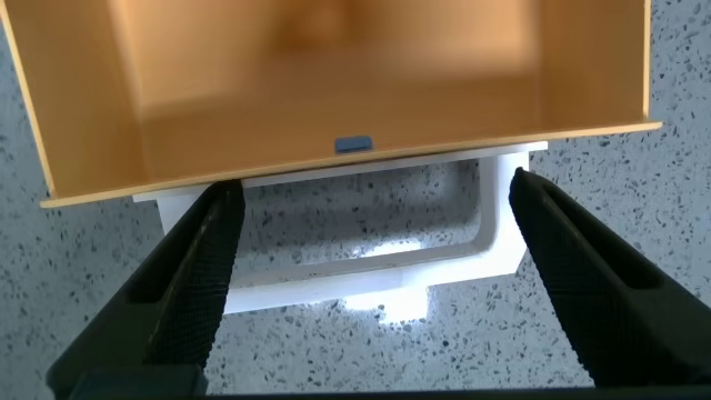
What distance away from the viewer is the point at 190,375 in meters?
0.059

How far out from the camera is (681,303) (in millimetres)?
69

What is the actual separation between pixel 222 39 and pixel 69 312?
0.160 metres

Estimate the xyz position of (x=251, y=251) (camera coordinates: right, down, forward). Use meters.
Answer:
(-0.050, 0.027, 0.185)

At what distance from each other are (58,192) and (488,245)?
0.160m

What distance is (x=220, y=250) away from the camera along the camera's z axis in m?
0.099

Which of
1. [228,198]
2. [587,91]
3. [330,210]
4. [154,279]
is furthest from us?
[330,210]

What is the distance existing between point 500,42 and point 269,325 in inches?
7.19

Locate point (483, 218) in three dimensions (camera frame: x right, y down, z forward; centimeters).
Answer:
(6.1, 0.9, 16.1)

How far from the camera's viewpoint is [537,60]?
0.169 meters

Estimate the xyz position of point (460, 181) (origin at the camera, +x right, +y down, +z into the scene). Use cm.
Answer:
(5.8, -0.9, 18.5)

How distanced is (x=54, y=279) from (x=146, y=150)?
0.092 metres

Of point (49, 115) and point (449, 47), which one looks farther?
point (449, 47)

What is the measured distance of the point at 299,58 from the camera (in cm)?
16.1

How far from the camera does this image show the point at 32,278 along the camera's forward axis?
7.11 inches

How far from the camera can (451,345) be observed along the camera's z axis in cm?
20.0

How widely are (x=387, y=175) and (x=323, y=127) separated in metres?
0.042

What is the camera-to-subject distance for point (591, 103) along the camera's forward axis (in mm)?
145

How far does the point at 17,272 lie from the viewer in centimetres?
18.0

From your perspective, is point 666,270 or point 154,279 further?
point 666,270

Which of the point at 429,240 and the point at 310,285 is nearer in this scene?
the point at 310,285

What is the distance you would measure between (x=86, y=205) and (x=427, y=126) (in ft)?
0.560

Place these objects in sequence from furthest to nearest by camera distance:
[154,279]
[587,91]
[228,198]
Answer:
1. [587,91]
2. [228,198]
3. [154,279]
